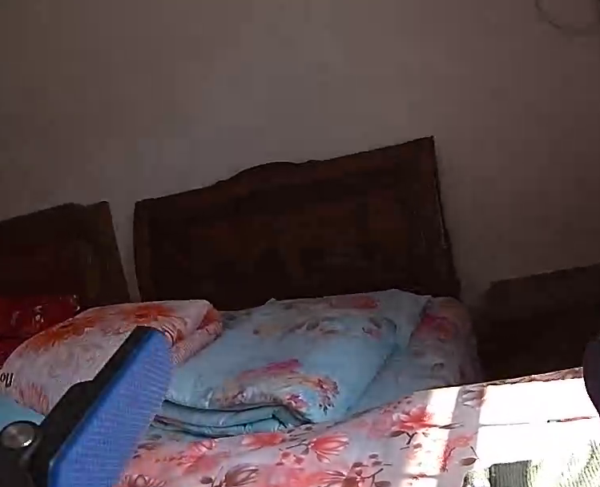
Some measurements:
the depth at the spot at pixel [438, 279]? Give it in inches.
73.1
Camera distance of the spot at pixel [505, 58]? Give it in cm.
167.0
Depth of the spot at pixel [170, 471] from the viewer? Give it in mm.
620
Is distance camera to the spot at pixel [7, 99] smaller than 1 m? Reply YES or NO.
NO
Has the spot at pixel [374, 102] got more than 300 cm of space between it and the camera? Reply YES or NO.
NO
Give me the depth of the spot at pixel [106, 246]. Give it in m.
2.531
